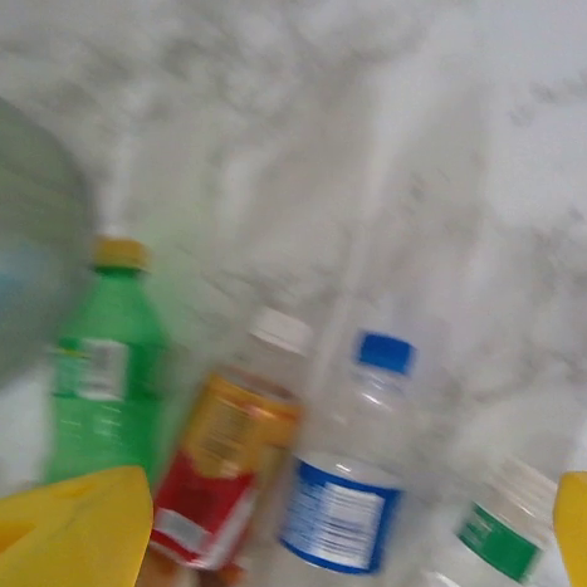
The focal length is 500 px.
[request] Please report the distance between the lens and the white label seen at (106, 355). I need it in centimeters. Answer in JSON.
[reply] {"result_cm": 26.2}
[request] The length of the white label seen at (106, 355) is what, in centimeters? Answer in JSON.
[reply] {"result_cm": 3.2}
